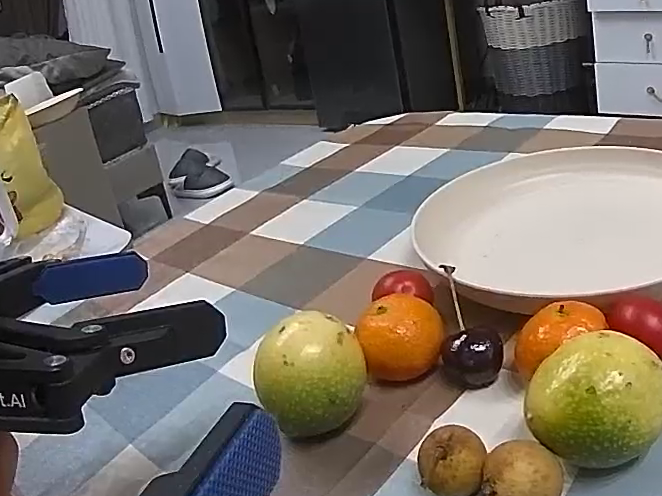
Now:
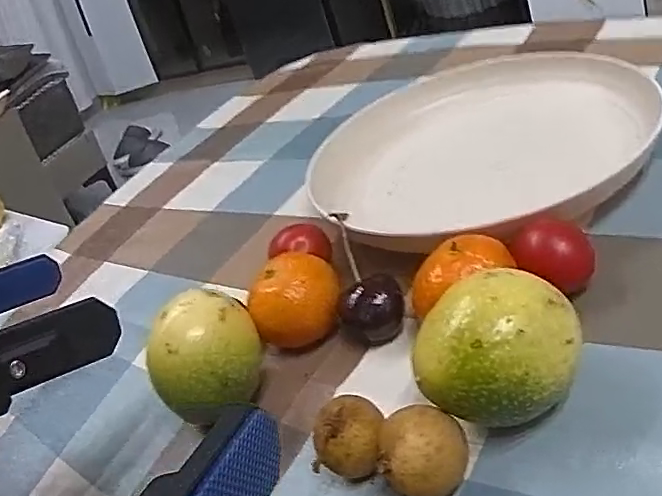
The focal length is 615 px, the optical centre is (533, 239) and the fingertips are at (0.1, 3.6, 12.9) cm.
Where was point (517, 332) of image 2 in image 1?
[626, 385]
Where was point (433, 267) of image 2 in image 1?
[540, 324]
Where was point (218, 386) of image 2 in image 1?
[327, 402]
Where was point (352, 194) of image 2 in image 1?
[451, 251]
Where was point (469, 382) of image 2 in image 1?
[580, 423]
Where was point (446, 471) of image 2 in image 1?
out of view
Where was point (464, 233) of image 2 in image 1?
[566, 299]
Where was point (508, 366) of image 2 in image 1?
[616, 413]
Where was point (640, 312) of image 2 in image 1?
out of view
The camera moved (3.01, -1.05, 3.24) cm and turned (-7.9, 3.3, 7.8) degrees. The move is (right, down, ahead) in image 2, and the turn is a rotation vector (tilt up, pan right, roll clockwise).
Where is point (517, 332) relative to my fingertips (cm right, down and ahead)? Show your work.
In image 1: (626, 385)
Lens distortion: small
Without the rotation = (626, 385) rotated by (7.9, -3.3, -7.8) degrees = (601, 286)
Disparity in x = 601 - 517 = 84 px
Pixels from centre = 601 - 533 = 68 px
Depth = (focal length × move right - pixels from centre × move ahead) / disparity = (615 × 3.01 - 68 × 3.24) / 84 = (1851.15 - 220.32) / 84 = 1630.83 / 84 = 19.4 cm
Right of the camera = (x - centre x) × depth / focal length = (517 - 533) × 19.4 / 615 = -0.5 cm
Down from the camera = (y - centre y) × depth / focal length = (332 - 239) × 19.4 / 615 = 2.9 cm
From the fingertips = (right, down, depth) - fingertips = (-0.5, 2.9, 19.4) - (0.1, 3.6, 12.9) = (-0.6, -0.7, 6.5) cm
Between the fingers? no
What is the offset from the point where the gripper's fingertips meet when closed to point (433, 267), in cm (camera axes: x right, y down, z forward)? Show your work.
In image 1: (540, 324)
Lens distortion: small
Without the rotation = (540, 324) rotated by (7.9, -3.3, -7.8) degrees = (510, 240)
Disparity in x = 510 - 433 = 77 px
Pixels from centre = 510 - 533 = -23 px
Depth = (focal length × move right - pixels from centre × move ahead) / disparity = (615 × 3.01 - (-23) × 3.24) / 77 = (1851.15 - (-74.52)) / 77 = 1925.67 / 77 = 25.0 cm
Right of the camera = (x - centre x) × depth / focal length = (433 - 533) × 25.0 / 615 = -4.1 cm
Down from the camera = (y - centre y) × depth / focal length = (267 - 239) × 25.0 / 615 = 1.1 cm
From the fingertips = (right, down, depth) - fingertips = (-4.1, 1.1, 25.0) - (0.1, 3.6, 12.9) = (-4.2, -2.5, 12.1) cm
Between the fingers? no
